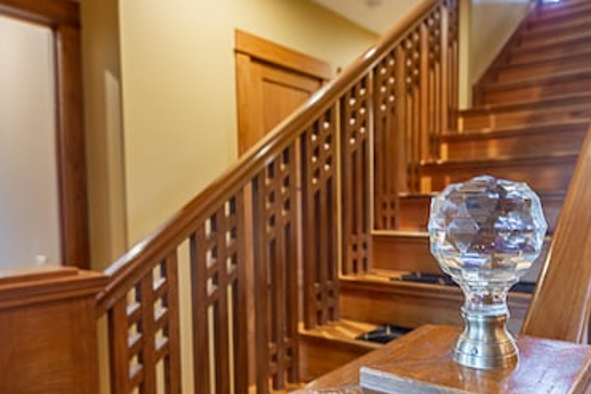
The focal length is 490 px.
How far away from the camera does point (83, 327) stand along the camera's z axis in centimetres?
123

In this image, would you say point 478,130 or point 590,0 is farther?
point 590,0

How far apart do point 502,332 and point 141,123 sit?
2136 millimetres

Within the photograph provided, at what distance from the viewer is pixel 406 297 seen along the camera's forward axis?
1850 mm

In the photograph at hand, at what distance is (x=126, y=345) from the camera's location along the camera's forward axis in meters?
1.41

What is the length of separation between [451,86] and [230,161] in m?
1.35

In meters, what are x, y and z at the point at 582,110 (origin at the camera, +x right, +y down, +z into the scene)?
(1.46, -0.44, 2.34)

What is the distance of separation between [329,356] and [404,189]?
1.03 meters

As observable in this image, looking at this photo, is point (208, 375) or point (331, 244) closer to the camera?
point (208, 375)

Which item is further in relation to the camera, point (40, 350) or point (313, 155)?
point (313, 155)

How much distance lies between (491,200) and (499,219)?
0.03 m

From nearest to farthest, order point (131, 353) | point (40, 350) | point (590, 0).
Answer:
point (40, 350) < point (131, 353) < point (590, 0)

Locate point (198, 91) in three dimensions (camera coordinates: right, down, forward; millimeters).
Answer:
(-464, -525, 2643)

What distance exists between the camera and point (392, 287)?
1880 millimetres

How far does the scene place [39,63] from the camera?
289 cm

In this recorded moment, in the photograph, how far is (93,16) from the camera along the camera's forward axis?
97.2 inches

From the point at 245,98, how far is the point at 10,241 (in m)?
1.63

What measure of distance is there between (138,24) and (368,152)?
1.18 metres

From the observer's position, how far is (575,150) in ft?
6.88

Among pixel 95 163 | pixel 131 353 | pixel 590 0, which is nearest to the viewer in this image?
pixel 131 353

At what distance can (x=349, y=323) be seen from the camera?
78.8 inches

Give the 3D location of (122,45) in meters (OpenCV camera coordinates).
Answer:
(-0.73, -0.66, 2.37)

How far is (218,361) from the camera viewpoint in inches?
65.0
